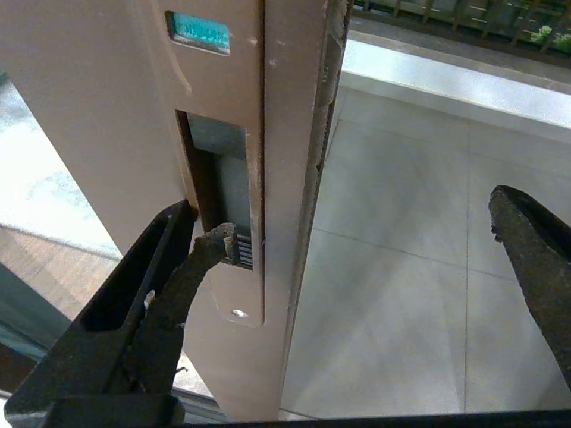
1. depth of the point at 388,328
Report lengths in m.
1.104 m
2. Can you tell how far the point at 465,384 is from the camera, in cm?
103.4 cm
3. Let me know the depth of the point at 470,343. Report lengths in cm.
108.2 cm
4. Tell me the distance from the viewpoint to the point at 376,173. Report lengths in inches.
54.2 in
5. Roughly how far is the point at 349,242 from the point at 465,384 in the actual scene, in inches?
21.1 in
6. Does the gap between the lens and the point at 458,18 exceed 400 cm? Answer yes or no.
no
